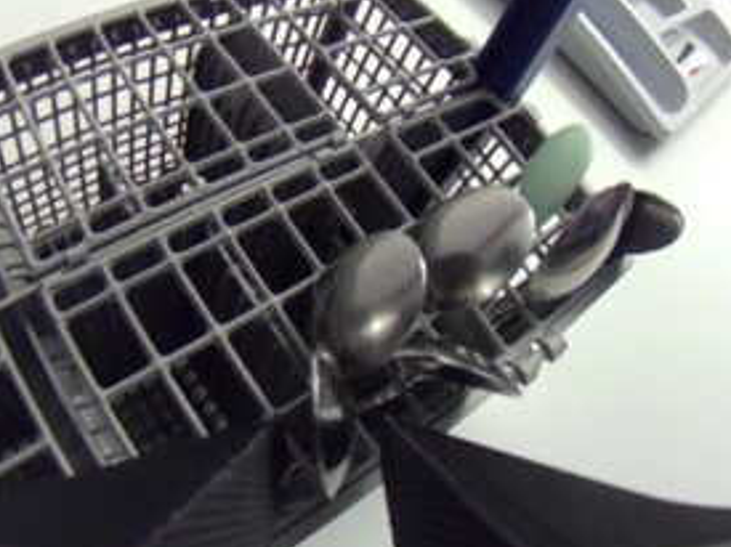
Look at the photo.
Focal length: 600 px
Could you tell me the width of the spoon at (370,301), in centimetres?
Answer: 2.1cm.
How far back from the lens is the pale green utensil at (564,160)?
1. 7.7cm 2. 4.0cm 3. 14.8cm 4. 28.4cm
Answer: 3. 14.8cm
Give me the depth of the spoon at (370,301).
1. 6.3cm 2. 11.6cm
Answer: 2. 11.6cm
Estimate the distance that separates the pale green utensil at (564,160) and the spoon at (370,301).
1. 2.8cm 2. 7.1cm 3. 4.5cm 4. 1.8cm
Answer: 2. 7.1cm
